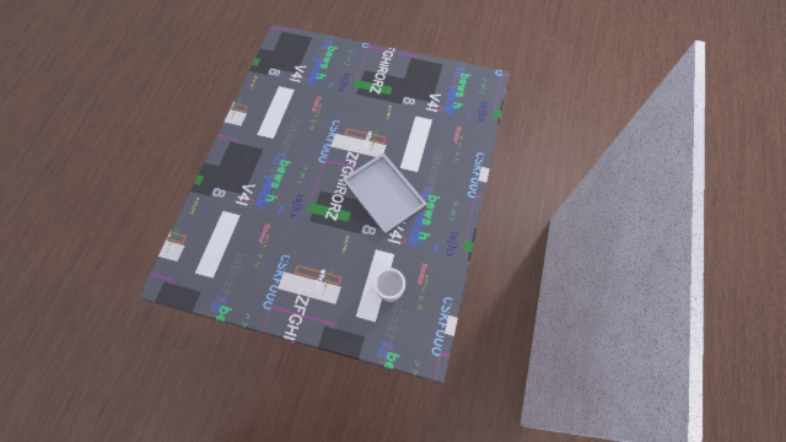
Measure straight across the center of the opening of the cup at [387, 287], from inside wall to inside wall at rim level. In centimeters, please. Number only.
5.4
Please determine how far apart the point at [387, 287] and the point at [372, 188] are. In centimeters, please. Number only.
24.1
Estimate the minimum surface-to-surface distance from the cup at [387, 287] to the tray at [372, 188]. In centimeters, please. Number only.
9.1
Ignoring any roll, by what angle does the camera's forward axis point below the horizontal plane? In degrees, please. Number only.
68
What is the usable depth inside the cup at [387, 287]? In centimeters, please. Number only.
3.9
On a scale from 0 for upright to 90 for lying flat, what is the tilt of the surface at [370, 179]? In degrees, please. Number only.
90
